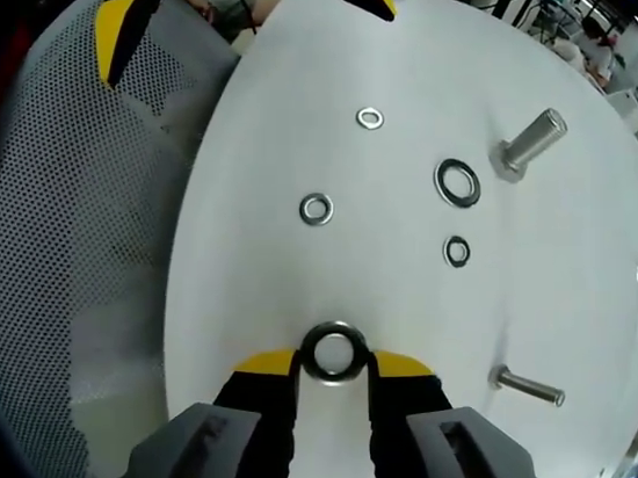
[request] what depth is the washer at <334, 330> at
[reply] about 12.3cm
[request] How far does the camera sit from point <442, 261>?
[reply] about 13.1cm
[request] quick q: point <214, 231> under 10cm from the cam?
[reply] no
